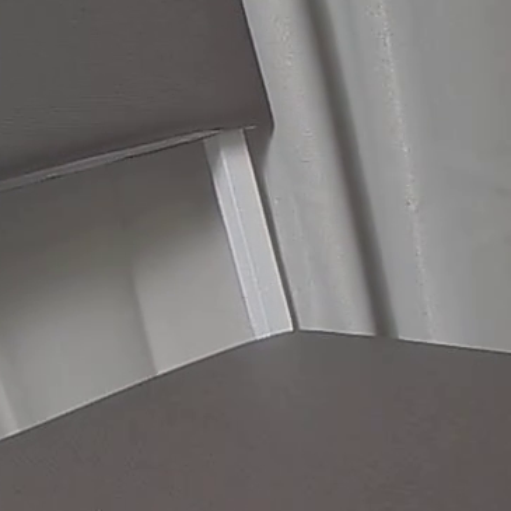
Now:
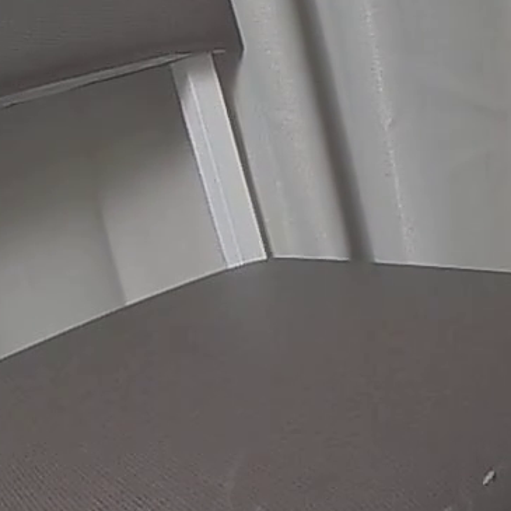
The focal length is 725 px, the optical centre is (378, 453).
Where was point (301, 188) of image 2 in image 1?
[328, 263]
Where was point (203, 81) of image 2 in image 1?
[234, 158]
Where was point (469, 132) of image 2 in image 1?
[491, 212]
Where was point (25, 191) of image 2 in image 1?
[61, 258]
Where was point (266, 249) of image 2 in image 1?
[293, 322]
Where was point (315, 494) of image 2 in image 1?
out of view
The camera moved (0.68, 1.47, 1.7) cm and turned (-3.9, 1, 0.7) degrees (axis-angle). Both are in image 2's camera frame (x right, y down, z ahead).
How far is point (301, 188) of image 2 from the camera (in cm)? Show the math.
In image 1: (328, 263)
Lens distortion: too large to triangulate
Estimated depth ≈ 51.1 cm
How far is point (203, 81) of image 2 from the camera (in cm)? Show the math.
In image 1: (234, 158)
Lens distortion: too large to triangulate
Estimated depth ≈ 51.6 cm
